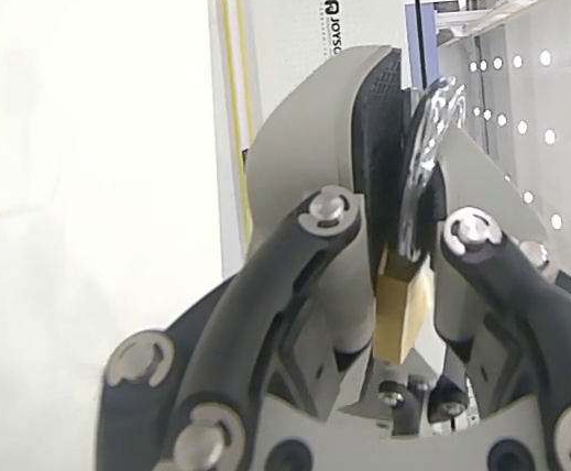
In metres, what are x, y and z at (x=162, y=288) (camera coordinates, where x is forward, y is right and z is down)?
(0.558, -0.113, 0.047)

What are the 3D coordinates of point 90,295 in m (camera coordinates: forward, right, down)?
(0.429, -0.135, 0.039)

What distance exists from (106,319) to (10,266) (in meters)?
0.125

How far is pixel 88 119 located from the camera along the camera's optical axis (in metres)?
0.409

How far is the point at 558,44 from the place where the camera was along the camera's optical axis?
8.861 meters

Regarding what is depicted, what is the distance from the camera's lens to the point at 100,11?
0.409 meters

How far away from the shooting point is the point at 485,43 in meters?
9.354

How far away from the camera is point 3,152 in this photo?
0.326 m

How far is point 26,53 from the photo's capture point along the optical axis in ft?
1.096

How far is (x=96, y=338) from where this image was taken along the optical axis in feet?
1.454

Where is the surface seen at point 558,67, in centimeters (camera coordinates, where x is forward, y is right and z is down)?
(899.2, 517.4, -308.1)

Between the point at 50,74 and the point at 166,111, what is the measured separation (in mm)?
192

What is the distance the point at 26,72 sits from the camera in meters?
0.336

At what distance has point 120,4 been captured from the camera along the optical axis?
0.436 metres
